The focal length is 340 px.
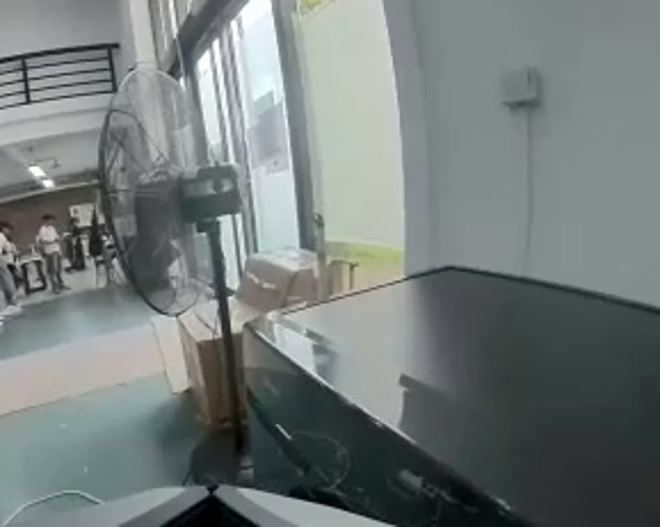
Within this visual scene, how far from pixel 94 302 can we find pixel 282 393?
3.979 meters

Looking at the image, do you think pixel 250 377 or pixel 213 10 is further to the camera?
pixel 213 10

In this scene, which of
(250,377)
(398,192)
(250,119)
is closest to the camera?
(250,377)

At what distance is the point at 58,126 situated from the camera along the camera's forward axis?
3.304m

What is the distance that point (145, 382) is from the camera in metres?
1.714

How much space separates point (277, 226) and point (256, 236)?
1.033 feet

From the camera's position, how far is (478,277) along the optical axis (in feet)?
2.137

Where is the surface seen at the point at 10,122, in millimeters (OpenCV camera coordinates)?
(-3572, -1899, 2882)

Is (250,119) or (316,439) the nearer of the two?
(316,439)

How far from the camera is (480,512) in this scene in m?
0.170

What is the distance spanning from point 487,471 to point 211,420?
1393 millimetres

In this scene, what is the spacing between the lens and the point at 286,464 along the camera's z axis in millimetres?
372

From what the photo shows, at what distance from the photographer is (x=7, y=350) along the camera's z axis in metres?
2.041

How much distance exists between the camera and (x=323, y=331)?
412 millimetres

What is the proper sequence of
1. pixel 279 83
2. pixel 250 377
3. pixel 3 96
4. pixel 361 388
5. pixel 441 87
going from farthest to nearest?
pixel 3 96 → pixel 279 83 → pixel 441 87 → pixel 250 377 → pixel 361 388

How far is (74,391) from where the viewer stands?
155.0 centimetres

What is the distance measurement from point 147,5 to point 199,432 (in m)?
4.456

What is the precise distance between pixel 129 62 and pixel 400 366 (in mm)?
4695

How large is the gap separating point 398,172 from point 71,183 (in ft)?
14.601

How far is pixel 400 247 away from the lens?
1523 millimetres

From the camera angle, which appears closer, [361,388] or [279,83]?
[361,388]

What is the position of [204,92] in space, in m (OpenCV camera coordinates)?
(-1.026, -1.565, 2.850)

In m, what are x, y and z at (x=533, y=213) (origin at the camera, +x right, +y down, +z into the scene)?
(0.491, -0.127, 0.838)
